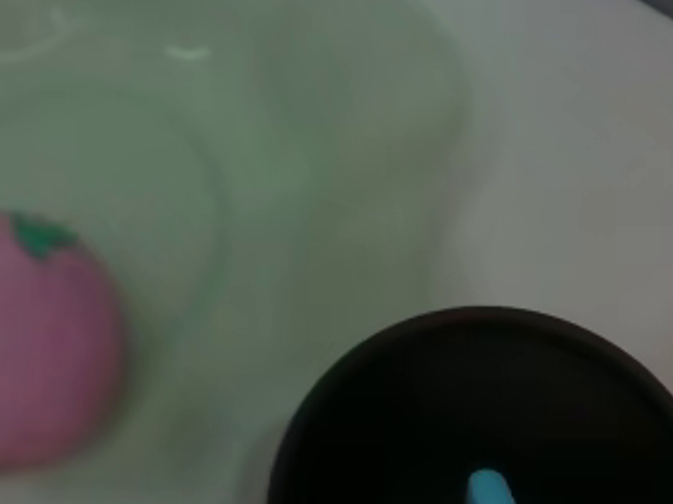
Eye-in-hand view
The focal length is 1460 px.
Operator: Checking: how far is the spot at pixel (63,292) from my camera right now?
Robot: 0.350 metres
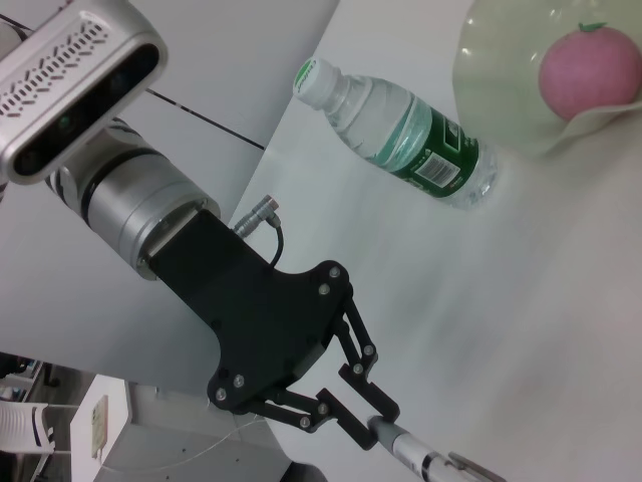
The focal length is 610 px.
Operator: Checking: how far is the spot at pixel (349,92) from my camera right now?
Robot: 0.426 metres
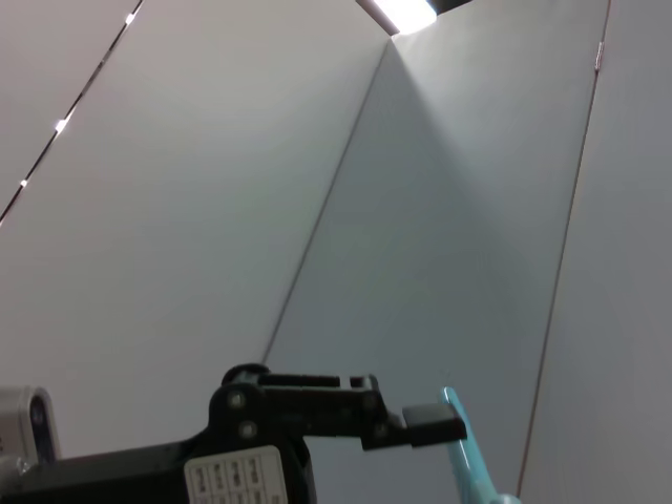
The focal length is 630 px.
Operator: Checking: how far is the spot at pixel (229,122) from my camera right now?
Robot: 0.882 metres
